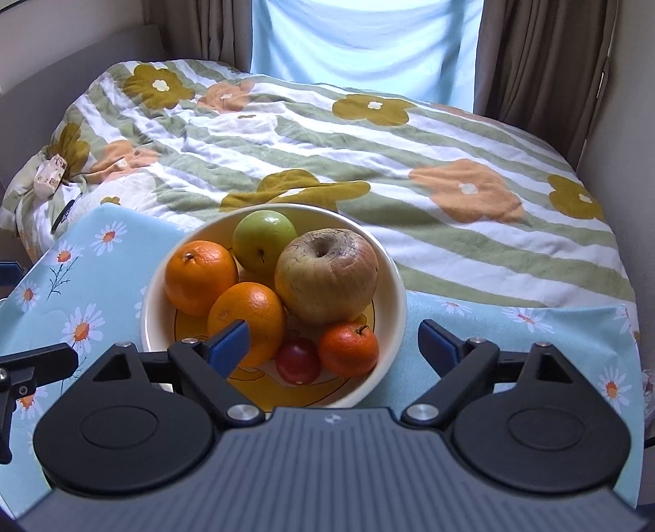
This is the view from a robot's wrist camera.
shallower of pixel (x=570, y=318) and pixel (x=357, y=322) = pixel (x=357, y=322)
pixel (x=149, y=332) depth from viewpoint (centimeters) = 19.0
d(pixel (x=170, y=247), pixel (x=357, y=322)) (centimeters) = 21.7
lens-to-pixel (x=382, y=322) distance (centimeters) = 21.7
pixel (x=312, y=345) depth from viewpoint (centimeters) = 19.7
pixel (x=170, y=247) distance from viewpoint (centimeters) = 29.4
